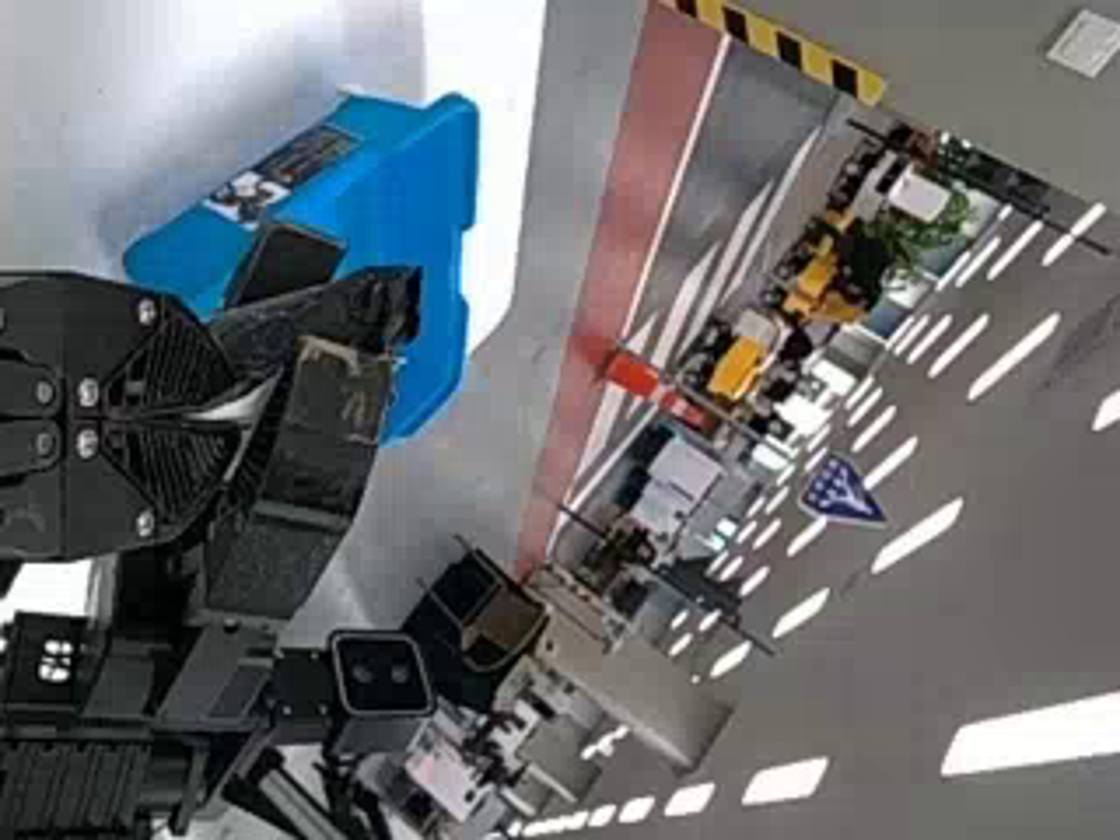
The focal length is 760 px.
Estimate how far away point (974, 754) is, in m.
3.366
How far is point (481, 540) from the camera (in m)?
5.330
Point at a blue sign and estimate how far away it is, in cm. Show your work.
Position in the image: (838, 498)
Edges: (813, 478), (882, 513)
Size in the image = sqrt((882 - 813)**2 + (513 - 478)**2) = 77 px
Actual size ~ 44.1 cm
Depth = focal length * actual size / size in the image = 760 * 44.1 / 77 = 435.3 cm
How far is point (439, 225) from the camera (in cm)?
52.8
